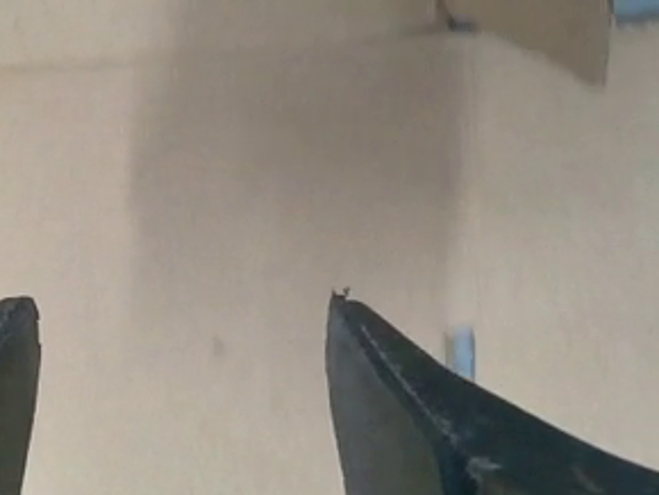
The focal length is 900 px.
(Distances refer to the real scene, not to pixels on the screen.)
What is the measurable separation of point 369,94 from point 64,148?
6.7 cm

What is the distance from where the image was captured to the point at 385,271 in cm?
18.8

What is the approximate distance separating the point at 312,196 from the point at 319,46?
0.100 ft

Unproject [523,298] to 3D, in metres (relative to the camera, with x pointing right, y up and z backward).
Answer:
(0.038, -0.010, -0.186)

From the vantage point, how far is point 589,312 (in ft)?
0.61

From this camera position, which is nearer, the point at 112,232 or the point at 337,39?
the point at 337,39

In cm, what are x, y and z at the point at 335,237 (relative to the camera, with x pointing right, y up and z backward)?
(0.1, 0.2, -18.7)

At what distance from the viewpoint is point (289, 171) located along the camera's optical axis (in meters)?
0.18

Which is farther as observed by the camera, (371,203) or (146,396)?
(146,396)

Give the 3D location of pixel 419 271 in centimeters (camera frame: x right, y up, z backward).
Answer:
(1.8, -0.5, -18.7)

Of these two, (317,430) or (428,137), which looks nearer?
(428,137)

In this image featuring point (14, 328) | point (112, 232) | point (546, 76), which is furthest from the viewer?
point (112, 232)

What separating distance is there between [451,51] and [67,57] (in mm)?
79

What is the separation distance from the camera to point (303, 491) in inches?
8.20

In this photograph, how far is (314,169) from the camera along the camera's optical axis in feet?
0.60

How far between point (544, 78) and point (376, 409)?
8.4 centimetres

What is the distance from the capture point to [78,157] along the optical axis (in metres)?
0.19

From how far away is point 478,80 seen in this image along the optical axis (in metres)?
0.17

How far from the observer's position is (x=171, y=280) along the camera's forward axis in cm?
19.6

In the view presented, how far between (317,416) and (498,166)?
0.07m

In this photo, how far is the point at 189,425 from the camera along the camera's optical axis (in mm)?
208

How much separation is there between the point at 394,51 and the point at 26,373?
9.1 centimetres

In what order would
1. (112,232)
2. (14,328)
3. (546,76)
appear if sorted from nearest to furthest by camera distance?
(14,328) → (546,76) → (112,232)
